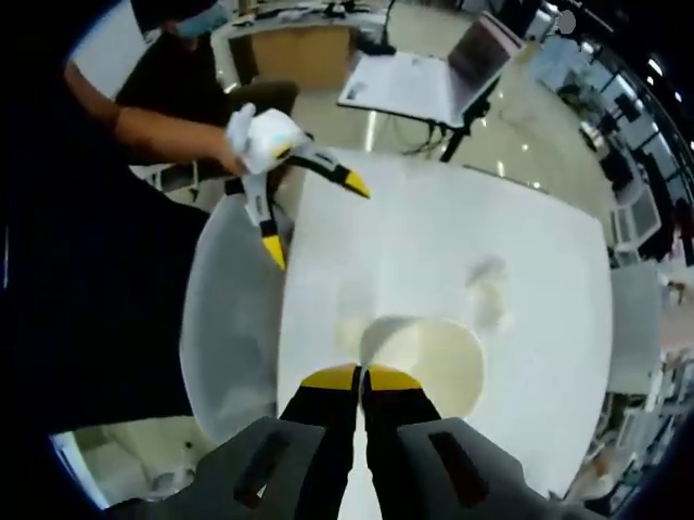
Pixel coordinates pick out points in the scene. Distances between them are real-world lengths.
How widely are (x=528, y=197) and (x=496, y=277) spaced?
0.361 metres

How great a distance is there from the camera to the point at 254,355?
1.308 ft

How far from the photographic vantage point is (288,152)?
0.229 m

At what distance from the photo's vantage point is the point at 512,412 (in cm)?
38.8

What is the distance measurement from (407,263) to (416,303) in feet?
0.274

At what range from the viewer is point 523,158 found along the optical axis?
66.50 inches

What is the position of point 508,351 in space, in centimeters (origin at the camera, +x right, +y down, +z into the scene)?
(35.1, 20.6, 42.8)

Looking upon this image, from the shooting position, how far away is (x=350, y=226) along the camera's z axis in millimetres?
472

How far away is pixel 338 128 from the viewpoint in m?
1.496

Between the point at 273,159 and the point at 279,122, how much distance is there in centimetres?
4.2

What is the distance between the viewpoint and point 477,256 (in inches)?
18.81

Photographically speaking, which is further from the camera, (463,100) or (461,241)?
(461,241)

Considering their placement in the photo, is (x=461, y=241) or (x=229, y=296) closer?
(x=229, y=296)

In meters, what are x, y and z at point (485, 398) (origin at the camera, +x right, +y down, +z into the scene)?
(0.289, 0.306, 0.398)

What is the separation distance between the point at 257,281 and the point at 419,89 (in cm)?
55.8

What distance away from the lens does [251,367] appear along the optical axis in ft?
1.275

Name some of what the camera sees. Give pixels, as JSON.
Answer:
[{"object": "carried cup", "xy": [423, 363]}]

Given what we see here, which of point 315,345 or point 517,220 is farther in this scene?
point 517,220
